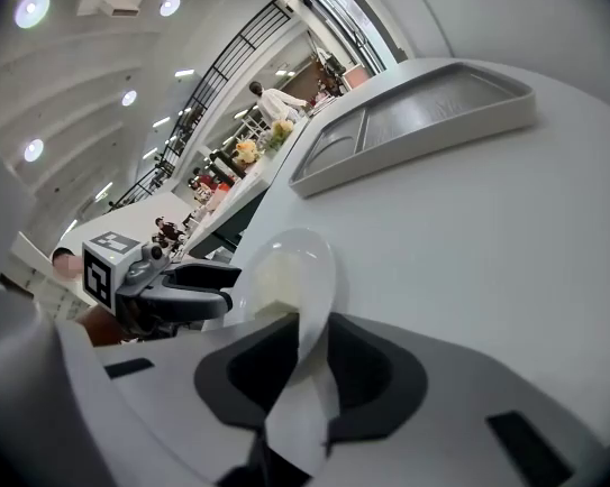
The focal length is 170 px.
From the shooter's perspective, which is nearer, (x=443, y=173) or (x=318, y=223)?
(x=443, y=173)

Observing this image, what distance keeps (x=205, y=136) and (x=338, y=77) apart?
454.4 centimetres

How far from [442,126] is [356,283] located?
0.155 m

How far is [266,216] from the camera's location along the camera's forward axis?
0.330m

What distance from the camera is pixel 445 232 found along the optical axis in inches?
3.57

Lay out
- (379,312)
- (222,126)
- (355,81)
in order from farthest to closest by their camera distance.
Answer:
(222,126) → (355,81) → (379,312)

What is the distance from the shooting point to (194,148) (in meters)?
4.840

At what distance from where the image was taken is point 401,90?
21.2cm

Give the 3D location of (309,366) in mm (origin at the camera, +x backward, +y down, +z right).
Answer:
(-111, 91, 3)

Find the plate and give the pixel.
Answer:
[291,259]

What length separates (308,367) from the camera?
0.111 metres

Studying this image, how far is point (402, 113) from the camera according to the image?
0.583 feet

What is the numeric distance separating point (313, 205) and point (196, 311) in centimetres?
18.6

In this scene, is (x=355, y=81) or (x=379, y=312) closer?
(x=379, y=312)

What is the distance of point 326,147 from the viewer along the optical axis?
0.267m

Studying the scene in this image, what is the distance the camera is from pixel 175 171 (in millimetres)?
5135

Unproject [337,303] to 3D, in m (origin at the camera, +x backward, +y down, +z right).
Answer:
(-0.127, 0.047, 0.025)

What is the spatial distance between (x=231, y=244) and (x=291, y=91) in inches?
207.06
